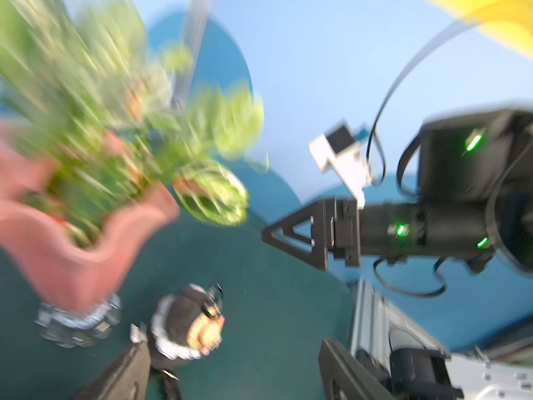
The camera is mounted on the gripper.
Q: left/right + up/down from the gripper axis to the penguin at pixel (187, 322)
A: You'd move 6 centimeters left and 15 centimeters down.
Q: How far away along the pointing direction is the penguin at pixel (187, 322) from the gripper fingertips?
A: Approx. 12 centimeters.
